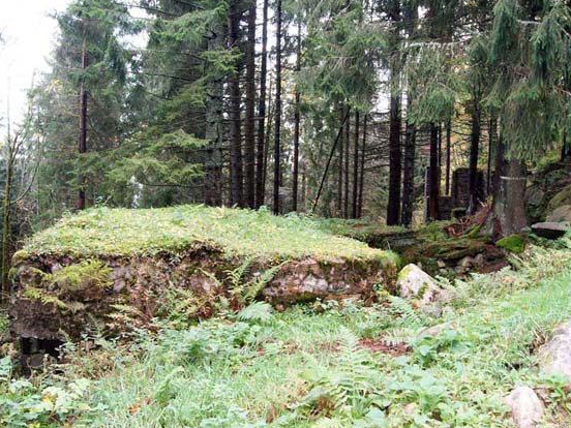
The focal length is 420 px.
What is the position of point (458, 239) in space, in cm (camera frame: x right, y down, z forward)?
(352, 51, 847)

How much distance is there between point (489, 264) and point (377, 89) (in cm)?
431

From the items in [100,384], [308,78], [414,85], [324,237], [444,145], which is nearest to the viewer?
[100,384]

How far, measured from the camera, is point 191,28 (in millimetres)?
9443

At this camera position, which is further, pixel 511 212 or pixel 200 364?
pixel 511 212

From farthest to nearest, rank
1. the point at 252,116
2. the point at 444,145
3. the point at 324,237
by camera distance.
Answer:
the point at 444,145, the point at 252,116, the point at 324,237

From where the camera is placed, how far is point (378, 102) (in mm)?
13807

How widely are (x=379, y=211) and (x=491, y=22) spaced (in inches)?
463

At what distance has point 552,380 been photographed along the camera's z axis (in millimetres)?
2065

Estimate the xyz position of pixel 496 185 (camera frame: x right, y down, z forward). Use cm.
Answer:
(417, -56, 822)

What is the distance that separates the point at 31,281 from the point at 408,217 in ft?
32.3

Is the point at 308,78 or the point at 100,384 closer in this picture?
the point at 100,384

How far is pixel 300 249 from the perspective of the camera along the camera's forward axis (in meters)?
5.09

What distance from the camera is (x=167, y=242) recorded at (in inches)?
180

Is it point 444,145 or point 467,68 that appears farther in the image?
point 444,145

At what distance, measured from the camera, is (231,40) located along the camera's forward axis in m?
11.1

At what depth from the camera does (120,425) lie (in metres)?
2.33

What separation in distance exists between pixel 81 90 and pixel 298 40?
6.81 m

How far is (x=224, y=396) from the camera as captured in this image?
7.80ft

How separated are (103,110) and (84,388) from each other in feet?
41.6

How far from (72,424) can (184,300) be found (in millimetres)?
1766

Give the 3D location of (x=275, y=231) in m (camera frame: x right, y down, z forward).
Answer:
(-0.14, 0.25, 6.26)

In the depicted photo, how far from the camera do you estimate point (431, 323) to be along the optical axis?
3467 mm
